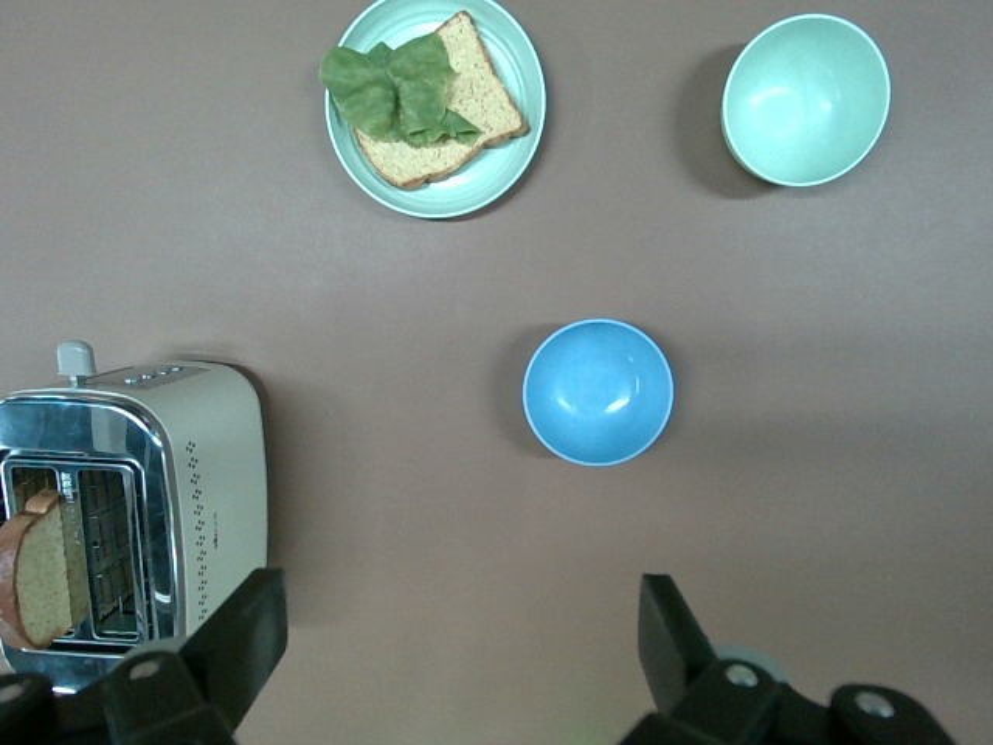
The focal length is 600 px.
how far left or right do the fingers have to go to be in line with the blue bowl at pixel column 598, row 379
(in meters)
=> right 0.103 meters
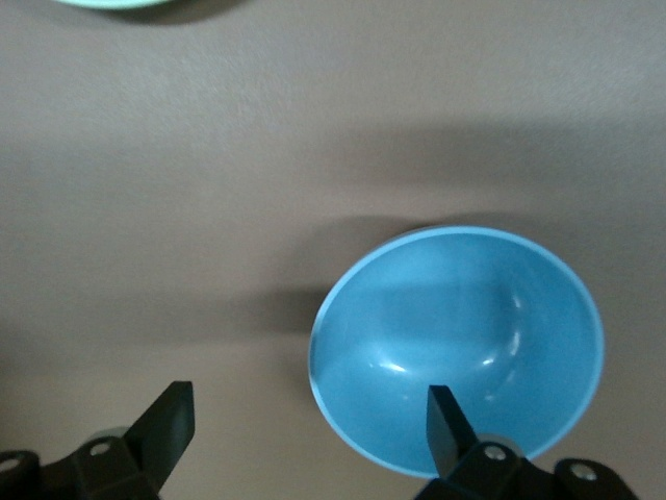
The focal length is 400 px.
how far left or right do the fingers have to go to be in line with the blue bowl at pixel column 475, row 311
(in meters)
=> right 0.090 meters
